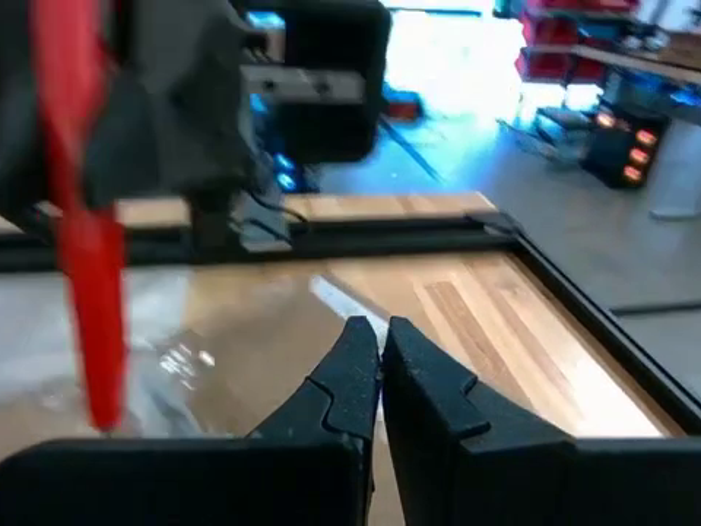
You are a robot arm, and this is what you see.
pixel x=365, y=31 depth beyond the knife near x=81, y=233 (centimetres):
5.8
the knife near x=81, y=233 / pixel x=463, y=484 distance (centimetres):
10.6
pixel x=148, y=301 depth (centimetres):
46.7
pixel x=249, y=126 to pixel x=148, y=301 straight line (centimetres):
34.4
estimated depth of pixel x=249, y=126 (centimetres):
17.7
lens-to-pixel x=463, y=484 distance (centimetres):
5.5
